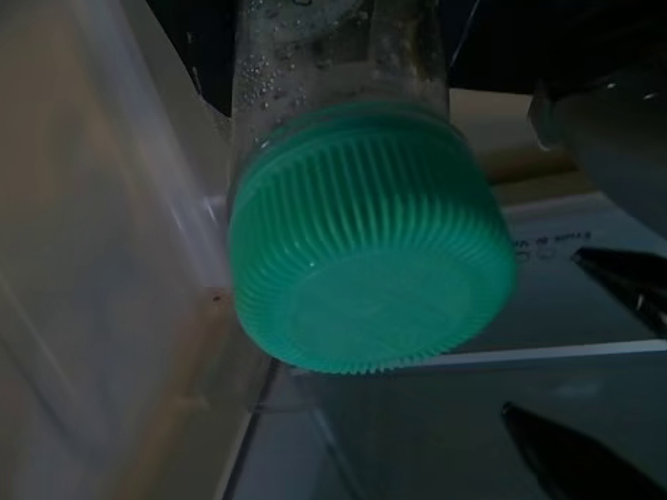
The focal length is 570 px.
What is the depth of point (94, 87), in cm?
38.1
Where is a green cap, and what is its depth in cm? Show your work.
Location: (373, 257)
Endpoints: (230, 262), (500, 211)
Apparent size = √((500 - 230)² + (262 - 211)²) = 275 px
Physical size ≈ 3.0 cm
Distance from the camera = focal length · physical size / apparent size = 570 · 3.0 / 275 = 6.2 cm
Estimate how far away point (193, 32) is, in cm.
7.6
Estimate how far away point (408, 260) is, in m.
0.06
